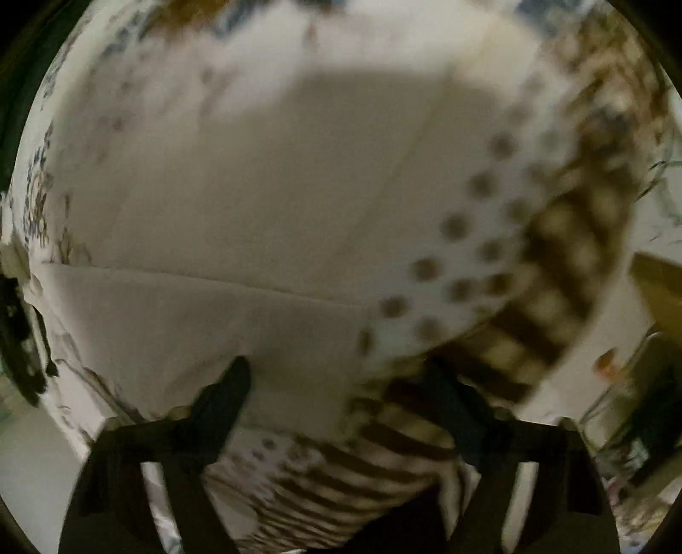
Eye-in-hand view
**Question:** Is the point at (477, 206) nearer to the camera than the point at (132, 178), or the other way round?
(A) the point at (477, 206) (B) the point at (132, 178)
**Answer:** (A) the point at (477, 206)

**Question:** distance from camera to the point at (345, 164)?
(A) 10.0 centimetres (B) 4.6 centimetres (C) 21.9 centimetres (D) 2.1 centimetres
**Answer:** (A) 10.0 centimetres

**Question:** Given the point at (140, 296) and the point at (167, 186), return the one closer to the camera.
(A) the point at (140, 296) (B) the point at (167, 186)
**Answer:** (B) the point at (167, 186)

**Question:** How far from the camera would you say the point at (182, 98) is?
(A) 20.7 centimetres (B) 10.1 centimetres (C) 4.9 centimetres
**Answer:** (B) 10.1 centimetres

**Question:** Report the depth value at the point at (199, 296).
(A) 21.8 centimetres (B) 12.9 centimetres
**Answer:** (B) 12.9 centimetres

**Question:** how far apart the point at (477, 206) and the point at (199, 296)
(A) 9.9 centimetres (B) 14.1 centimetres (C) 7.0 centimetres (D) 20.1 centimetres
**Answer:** (B) 14.1 centimetres

